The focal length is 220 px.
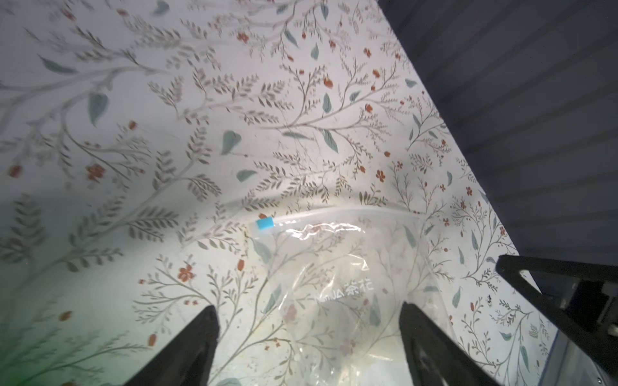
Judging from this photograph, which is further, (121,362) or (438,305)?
(438,305)

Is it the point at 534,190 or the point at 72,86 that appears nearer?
the point at 72,86

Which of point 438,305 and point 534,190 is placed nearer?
point 438,305

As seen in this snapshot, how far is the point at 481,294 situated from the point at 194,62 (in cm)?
50.1

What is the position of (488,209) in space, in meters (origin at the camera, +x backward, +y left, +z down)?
(-0.399, -0.330, 0.029)

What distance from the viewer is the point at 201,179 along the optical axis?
0.222m

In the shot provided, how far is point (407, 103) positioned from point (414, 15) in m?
0.214

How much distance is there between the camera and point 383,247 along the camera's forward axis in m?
0.288

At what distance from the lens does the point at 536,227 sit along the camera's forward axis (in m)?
0.420

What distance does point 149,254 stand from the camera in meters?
0.190

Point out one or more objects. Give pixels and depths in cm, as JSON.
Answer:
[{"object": "bag", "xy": [334, 301], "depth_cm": 24.4}, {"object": "zipper", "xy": [334, 214], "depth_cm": 27.2}]

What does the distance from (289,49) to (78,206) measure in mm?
293

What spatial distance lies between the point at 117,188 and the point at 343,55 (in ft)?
1.126

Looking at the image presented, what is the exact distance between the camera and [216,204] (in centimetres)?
22.1

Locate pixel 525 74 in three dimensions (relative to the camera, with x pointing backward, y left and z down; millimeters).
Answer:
(-355, -356, -182)

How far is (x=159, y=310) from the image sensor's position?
183 mm

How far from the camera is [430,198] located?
34.6 cm

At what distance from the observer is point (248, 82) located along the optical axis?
271 millimetres
